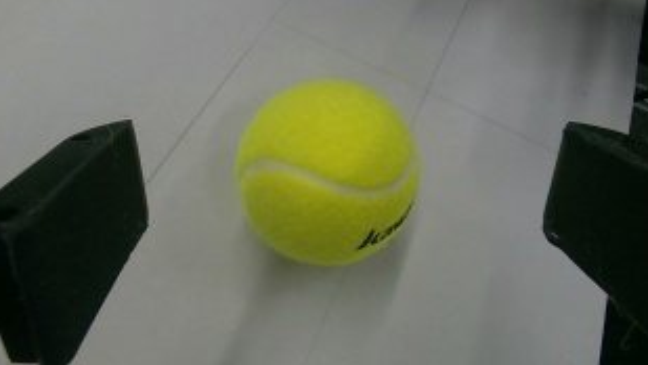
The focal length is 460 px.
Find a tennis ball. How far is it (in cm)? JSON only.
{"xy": [328, 156], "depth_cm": 13.9}
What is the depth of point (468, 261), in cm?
19.7
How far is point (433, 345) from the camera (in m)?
0.18
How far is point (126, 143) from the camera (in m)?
0.09
